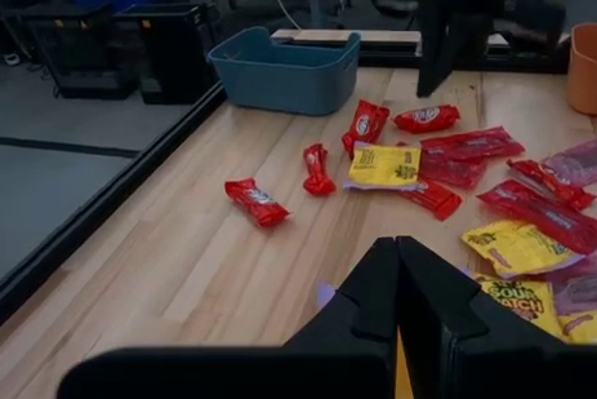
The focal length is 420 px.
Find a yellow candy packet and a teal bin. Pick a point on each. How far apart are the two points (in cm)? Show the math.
Yellow candy packet: at (384, 165), depth ≈ 46.6 cm
Teal bin: at (281, 78), depth ≈ 55.7 cm
Offset across the image ≈ 17.8 cm
Depth offset = 55.7 - 46.6 = 9.1 cm
Straight-line distance = √(offset across the image² + depth offset²) = √(17.8² + 9.1²) = 20.0 cm
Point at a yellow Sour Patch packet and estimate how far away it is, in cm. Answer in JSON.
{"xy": [525, 296], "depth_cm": 30.9}
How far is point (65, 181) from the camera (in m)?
1.93
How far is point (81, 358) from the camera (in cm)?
31.8
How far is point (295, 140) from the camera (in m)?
0.55
